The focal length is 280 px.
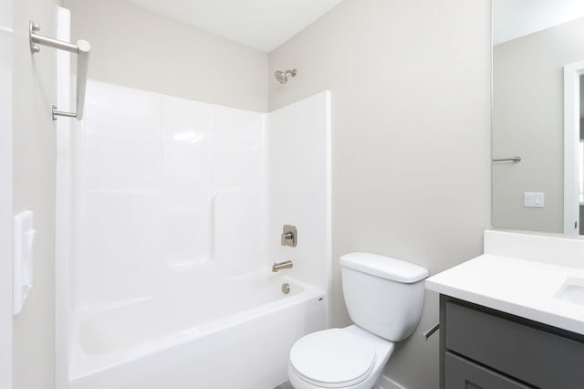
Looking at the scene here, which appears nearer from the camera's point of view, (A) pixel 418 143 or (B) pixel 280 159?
(A) pixel 418 143

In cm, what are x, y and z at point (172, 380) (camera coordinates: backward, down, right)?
(-126, 85, -54)

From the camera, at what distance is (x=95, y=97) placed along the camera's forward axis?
173 cm

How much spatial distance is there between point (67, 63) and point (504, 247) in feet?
6.70

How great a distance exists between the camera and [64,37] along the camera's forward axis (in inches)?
46.8

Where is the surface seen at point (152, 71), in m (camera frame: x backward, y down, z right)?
(-1.98, -0.88, -1.00)

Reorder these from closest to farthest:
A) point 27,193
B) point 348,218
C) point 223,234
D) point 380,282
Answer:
1. point 27,193
2. point 380,282
3. point 348,218
4. point 223,234

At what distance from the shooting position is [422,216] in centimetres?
146

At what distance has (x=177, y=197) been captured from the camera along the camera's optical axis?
2.02m

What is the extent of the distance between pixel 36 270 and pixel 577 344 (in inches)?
50.3

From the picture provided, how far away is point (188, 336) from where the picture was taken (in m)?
1.32

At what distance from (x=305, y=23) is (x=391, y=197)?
1503mm

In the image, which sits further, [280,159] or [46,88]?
[280,159]

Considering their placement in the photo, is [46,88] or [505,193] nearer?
[46,88]

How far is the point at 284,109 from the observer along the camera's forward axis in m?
2.31

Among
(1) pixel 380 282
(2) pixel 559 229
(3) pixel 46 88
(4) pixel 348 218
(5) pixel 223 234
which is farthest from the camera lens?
(5) pixel 223 234

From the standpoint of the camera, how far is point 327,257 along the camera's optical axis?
76.9 inches

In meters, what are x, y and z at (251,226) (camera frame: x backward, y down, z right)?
(-2.40, 0.27, -0.35)

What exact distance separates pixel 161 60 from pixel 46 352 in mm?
1890

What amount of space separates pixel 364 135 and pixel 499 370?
132 cm

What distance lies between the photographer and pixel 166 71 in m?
2.04

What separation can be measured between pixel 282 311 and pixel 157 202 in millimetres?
1136

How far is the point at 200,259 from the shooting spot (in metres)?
2.13
